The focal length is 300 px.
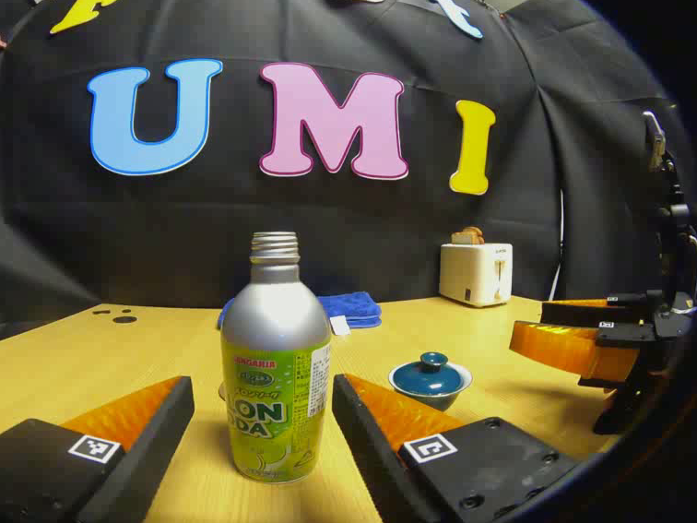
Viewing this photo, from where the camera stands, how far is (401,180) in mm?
695

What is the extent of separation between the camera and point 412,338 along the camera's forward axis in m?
0.503

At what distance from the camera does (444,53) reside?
67.7 cm

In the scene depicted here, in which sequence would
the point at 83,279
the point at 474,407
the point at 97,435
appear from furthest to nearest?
1. the point at 83,279
2. the point at 474,407
3. the point at 97,435

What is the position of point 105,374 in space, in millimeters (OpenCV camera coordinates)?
(-283, 171, 248)

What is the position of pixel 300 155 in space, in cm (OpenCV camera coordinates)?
(-9.4, -25.6, 58.6)

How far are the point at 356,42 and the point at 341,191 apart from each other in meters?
0.482

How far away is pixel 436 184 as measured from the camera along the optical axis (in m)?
0.729

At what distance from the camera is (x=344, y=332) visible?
0.517 metres

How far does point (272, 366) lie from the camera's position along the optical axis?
0.133 m

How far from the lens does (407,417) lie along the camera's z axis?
10.5 cm

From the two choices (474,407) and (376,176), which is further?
(376,176)

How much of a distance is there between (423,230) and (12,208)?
3.477ft

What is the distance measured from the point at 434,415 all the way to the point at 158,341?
441mm

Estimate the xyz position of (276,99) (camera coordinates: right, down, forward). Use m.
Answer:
(-0.136, -0.408, 0.548)

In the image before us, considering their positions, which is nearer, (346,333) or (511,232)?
(346,333)

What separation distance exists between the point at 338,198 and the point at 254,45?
18.82 inches

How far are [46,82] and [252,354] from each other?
3.026ft

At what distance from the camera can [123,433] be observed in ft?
0.214

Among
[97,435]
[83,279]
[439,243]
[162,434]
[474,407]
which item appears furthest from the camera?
[439,243]

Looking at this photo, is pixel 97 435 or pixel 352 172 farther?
pixel 352 172

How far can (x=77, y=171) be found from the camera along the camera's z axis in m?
0.413

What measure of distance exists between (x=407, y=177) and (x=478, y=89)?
1.341 feet
